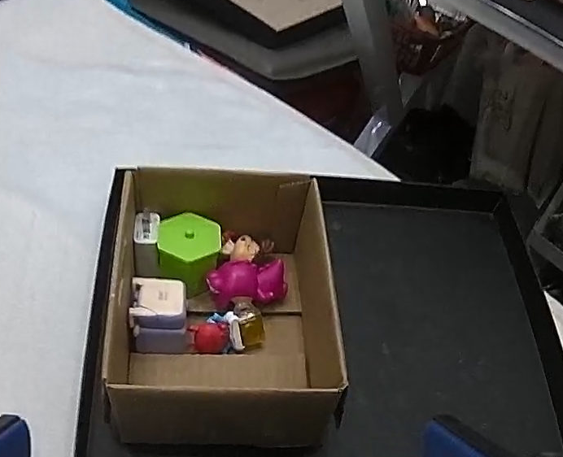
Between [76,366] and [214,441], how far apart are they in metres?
0.12

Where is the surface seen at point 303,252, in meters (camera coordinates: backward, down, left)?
(-0.490, 0.019, -0.017)

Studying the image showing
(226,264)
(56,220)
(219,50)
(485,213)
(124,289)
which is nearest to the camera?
(124,289)

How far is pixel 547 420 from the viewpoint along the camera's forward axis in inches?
18.42

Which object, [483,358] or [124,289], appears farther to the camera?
[483,358]

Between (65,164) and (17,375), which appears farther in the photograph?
(65,164)

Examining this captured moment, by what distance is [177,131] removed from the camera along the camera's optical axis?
2.102 feet

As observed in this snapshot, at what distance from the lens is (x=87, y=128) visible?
2.049 ft

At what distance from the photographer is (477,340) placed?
0.51m

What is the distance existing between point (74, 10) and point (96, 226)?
43.7cm

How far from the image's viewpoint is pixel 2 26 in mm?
758

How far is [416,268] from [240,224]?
0.17 m

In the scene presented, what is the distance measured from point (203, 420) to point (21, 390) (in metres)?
0.15

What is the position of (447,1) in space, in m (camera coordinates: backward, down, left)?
(-0.556, -0.227, -0.167)

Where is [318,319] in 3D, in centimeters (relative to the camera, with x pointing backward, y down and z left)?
(-43.0, 6.5, -2.7)

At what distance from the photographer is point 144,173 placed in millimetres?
459

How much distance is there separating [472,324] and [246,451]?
0.24 m

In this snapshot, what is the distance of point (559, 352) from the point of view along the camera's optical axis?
485mm

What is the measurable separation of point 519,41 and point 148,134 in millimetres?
391

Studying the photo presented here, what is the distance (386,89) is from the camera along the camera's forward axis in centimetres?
88.3

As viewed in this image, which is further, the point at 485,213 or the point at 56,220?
the point at 485,213

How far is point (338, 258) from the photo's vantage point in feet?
1.80

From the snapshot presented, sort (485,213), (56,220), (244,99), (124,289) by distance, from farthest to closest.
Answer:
(244,99)
(485,213)
(56,220)
(124,289)
